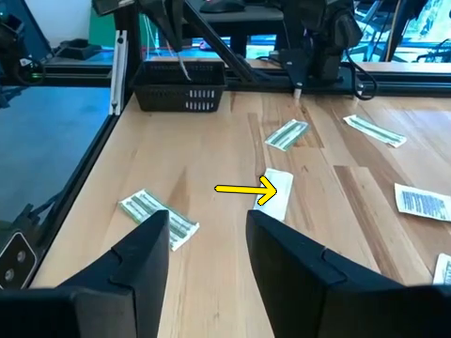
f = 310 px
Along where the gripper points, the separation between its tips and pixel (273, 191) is twenty-four centimetres.
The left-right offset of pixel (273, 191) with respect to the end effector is ten centimetres to the right.
